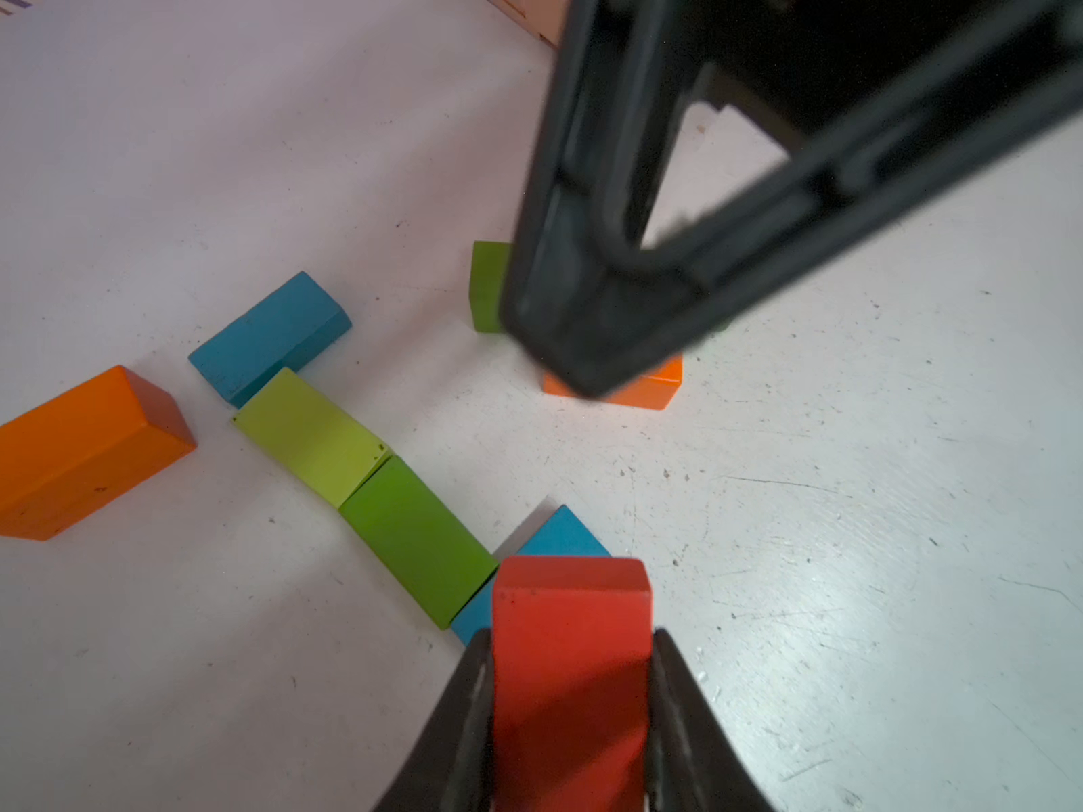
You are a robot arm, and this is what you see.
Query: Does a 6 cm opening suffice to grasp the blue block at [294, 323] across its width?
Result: yes
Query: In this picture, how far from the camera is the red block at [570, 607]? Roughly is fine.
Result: The range from the camera to the red block at [570, 607] is 8 cm.
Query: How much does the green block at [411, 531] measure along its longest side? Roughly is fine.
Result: In real life, the green block at [411, 531] is about 6 cm long.
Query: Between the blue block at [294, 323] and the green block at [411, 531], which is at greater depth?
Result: Of the blue block at [294, 323] and the green block at [411, 531], the one with the larger depth is the blue block.
